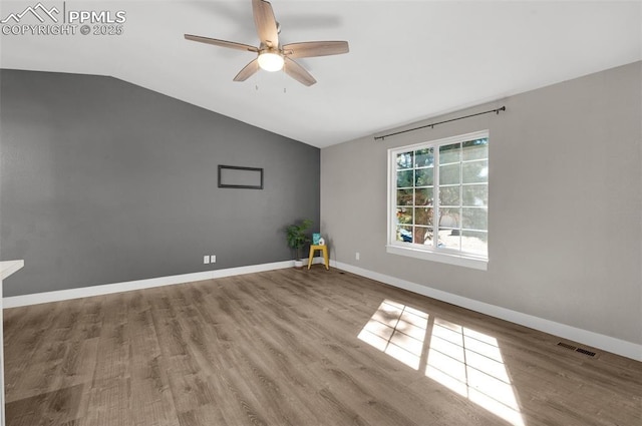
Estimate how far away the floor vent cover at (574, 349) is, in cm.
259.4
